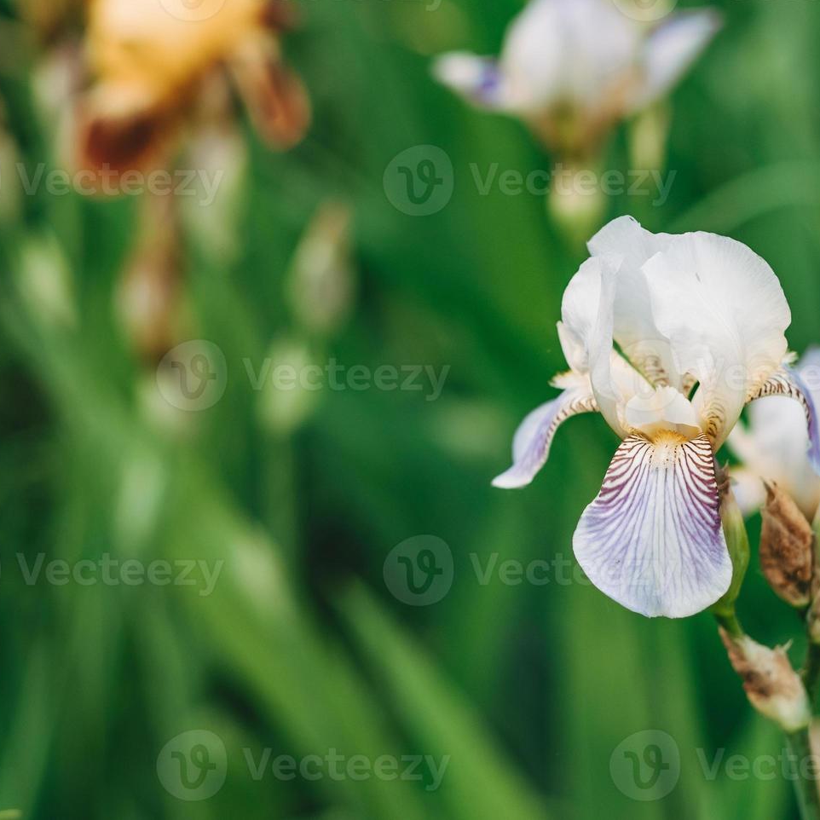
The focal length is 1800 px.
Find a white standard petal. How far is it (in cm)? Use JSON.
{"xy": [718, 321], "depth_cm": 44.7}
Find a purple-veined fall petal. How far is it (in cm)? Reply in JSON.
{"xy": [656, 528], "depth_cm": 42.9}
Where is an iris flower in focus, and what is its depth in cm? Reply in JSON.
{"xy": [663, 404], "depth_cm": 45.1}
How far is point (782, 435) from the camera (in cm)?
53.8
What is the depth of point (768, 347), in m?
0.45
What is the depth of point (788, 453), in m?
0.53
